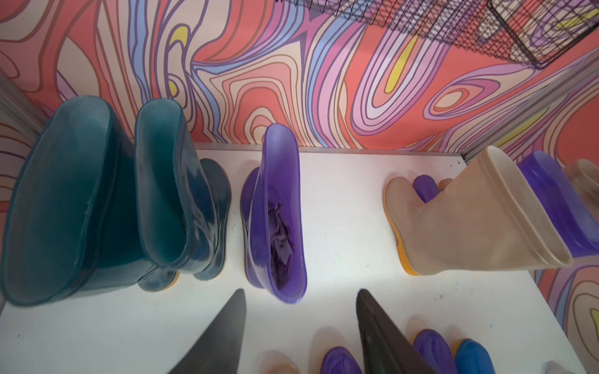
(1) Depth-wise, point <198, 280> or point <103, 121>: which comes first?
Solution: point <103, 121>
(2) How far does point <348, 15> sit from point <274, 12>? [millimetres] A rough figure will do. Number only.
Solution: 129
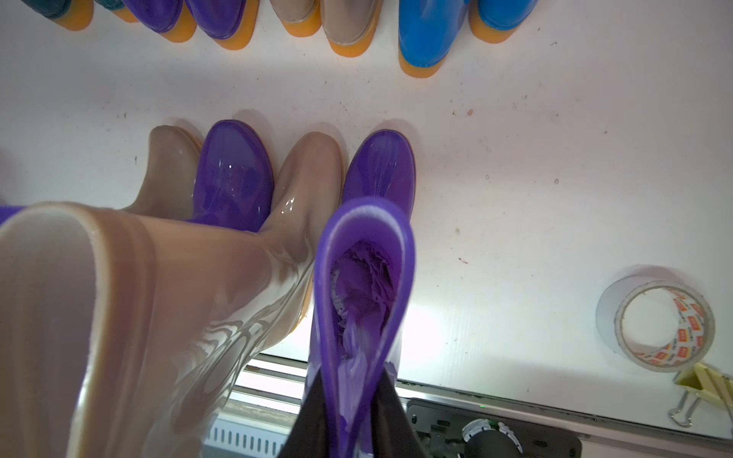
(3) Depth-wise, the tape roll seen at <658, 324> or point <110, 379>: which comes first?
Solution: point <110, 379>
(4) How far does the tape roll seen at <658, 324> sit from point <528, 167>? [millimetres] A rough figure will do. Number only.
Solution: 219
